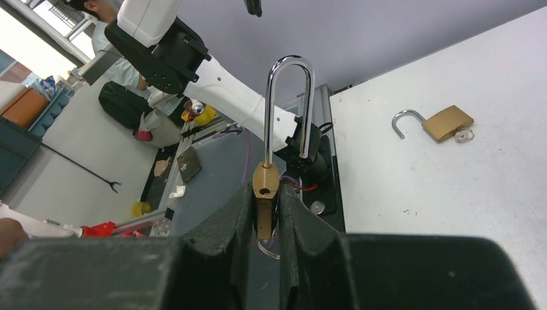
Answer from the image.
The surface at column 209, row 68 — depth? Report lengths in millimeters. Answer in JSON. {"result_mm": 449}
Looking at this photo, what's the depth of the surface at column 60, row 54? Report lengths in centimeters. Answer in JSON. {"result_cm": 260.4}
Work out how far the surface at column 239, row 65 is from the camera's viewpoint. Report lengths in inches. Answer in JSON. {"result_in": 29.3}
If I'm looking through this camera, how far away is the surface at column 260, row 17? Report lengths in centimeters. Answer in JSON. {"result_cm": 64.4}
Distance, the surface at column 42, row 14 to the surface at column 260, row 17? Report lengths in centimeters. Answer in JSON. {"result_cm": 264.6}
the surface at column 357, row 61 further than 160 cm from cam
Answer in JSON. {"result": false}
